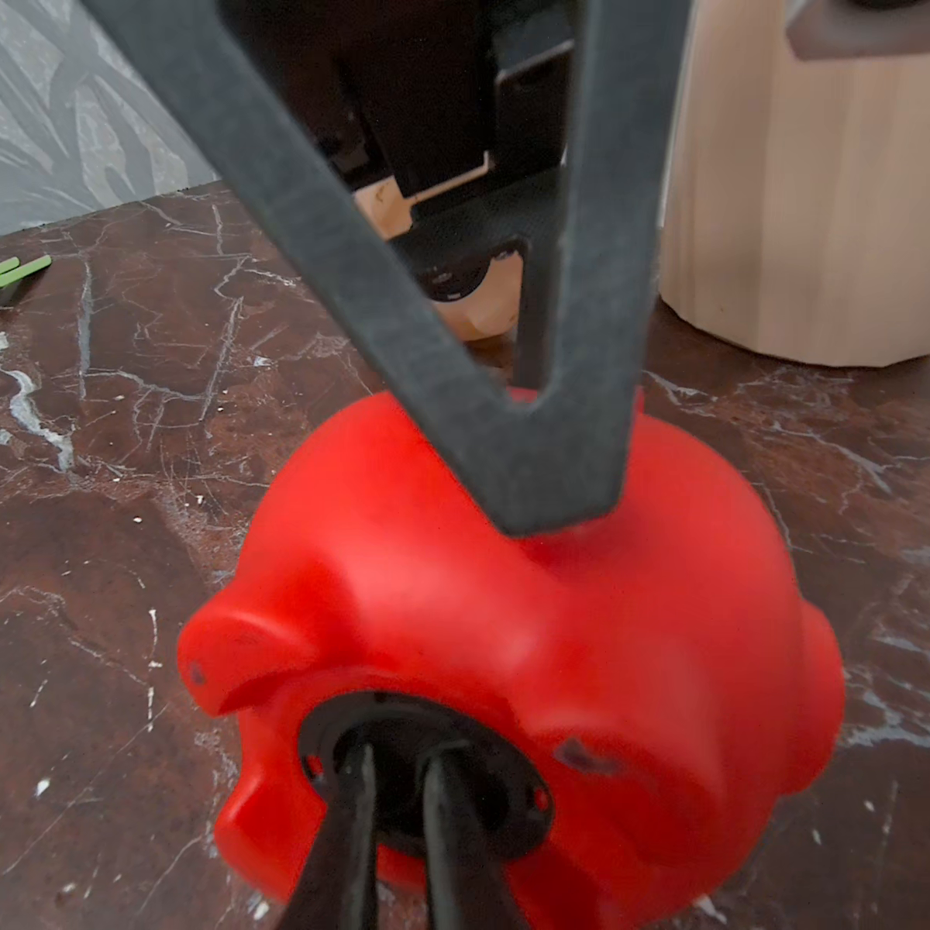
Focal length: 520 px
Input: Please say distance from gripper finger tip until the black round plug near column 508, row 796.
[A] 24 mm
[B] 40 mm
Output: A
